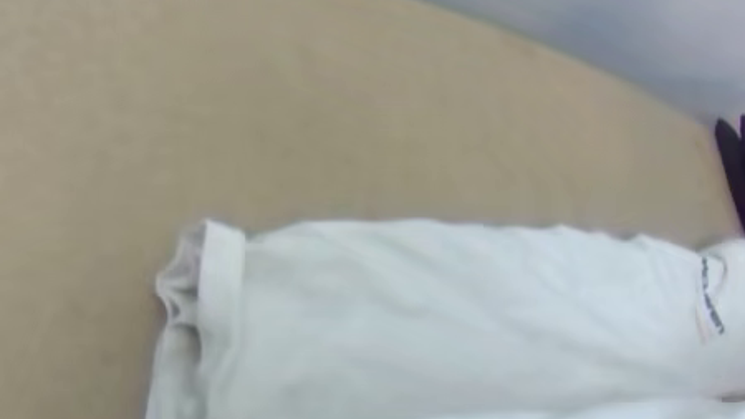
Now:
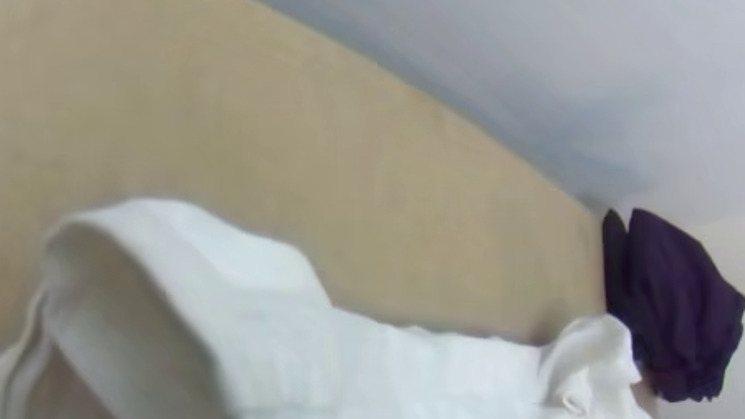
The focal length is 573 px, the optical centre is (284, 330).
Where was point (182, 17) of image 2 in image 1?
[280, 11]
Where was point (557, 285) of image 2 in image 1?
[680, 195]
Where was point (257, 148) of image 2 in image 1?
[373, 102]
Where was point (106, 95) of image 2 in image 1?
[235, 79]
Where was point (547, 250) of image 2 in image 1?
[665, 163]
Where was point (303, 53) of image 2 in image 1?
[392, 22]
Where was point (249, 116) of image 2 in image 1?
[359, 78]
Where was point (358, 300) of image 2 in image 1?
[493, 216]
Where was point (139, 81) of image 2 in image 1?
[259, 65]
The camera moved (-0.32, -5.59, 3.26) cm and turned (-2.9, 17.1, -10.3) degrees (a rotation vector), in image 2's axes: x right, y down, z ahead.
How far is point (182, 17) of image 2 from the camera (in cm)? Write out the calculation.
In image 1: (280, 11)
Lens distortion: too large to triangulate
Estimated depth ~ 27.2 cm
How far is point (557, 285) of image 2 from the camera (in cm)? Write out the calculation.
In image 1: (680, 195)
Lens distortion: too large to triangulate
Estimated depth ~ 52.7 cm
